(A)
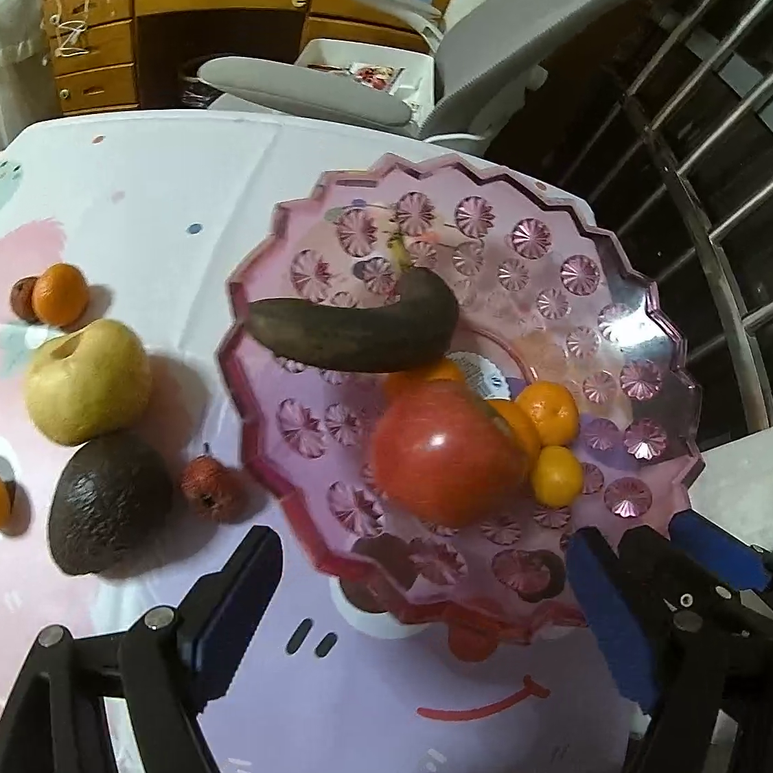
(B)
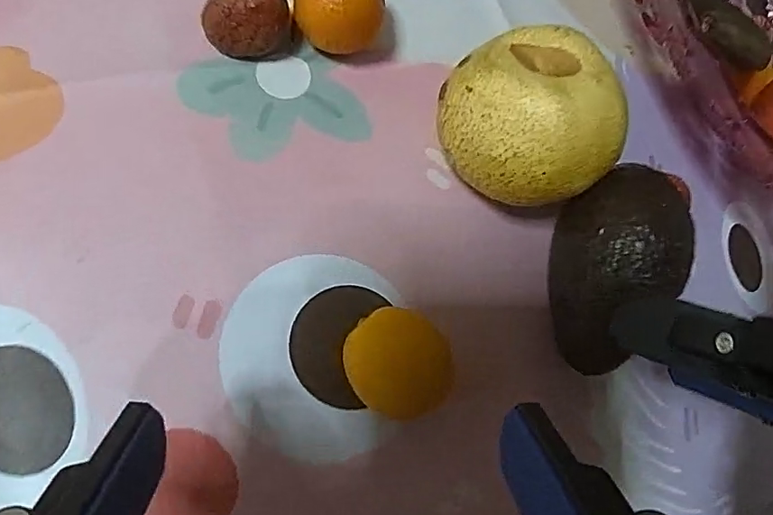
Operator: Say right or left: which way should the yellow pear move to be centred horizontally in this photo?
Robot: left
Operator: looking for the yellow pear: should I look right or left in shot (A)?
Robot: left
